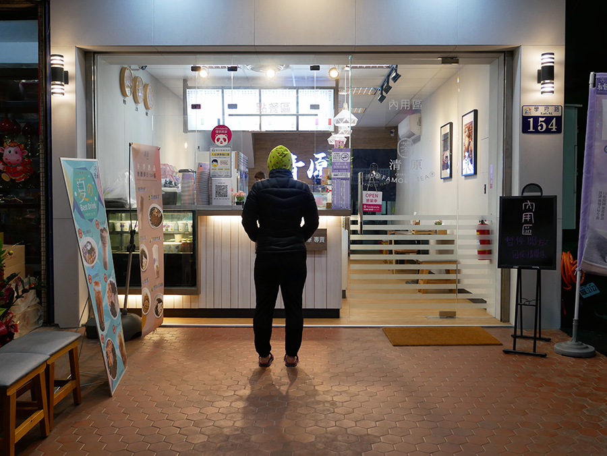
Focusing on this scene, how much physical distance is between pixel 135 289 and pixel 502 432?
154 inches

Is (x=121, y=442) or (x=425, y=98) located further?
(x=425, y=98)

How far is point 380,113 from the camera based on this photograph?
4883 millimetres

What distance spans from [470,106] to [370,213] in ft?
6.44

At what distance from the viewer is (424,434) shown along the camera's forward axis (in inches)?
101

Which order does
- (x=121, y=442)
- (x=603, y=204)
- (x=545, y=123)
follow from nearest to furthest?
(x=121, y=442) → (x=603, y=204) → (x=545, y=123)

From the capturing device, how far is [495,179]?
16.3 feet

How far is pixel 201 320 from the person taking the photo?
5016 millimetres

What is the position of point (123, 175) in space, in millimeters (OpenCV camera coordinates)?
(-2121, -622, 5105)

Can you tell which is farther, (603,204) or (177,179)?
(177,179)

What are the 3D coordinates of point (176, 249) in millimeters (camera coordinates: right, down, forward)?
(-1473, 246, 5031)

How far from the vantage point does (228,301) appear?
5.02m

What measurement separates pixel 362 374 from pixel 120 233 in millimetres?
3212

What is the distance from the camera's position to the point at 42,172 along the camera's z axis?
4.67 metres

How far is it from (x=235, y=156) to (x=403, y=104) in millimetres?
2029

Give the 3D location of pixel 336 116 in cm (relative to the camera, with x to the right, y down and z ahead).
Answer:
(38, -130, 506)

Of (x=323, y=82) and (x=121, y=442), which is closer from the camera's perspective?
(x=121, y=442)

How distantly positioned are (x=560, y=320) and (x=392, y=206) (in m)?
2.18

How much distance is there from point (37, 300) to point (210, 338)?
2.01 m

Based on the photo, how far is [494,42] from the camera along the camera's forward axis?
15.1 feet

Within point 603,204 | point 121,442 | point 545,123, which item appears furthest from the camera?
point 545,123

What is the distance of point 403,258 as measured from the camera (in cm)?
492

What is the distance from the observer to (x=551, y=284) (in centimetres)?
464
